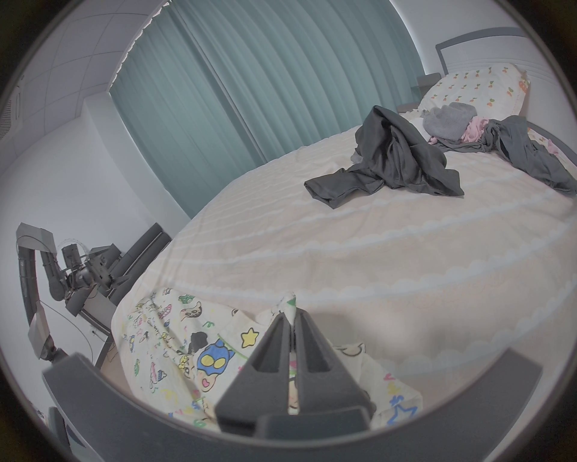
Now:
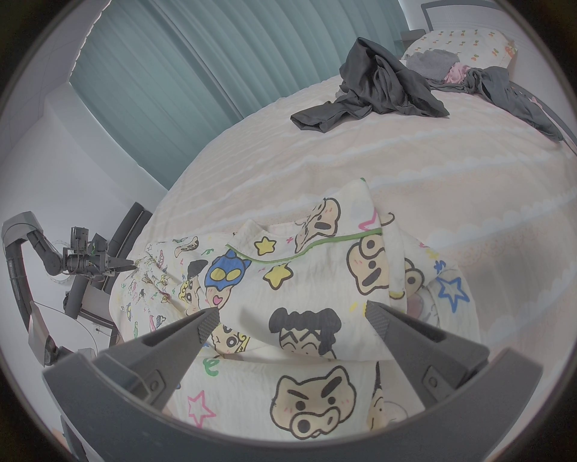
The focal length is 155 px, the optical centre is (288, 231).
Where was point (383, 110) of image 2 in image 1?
[394, 186]
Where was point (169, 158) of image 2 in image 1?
[194, 188]
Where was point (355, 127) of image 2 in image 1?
[364, 208]
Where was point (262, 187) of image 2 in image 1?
[266, 264]
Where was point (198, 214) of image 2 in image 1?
[208, 269]
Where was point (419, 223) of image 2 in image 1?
[399, 348]
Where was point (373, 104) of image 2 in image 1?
[385, 180]
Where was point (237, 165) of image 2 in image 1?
[250, 225]
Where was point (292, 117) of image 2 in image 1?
[306, 184]
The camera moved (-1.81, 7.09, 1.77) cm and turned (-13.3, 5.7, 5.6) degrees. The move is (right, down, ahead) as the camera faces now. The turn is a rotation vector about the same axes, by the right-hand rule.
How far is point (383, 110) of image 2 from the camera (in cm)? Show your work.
Same point in image 1: (394, 186)
Lens distortion: too large to triangulate
Depth by eye ≈ 21.7 cm
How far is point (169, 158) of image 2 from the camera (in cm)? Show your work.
Same point in image 1: (194, 188)
Lens distortion: too large to triangulate
Depth by eye ≈ 158.1 cm
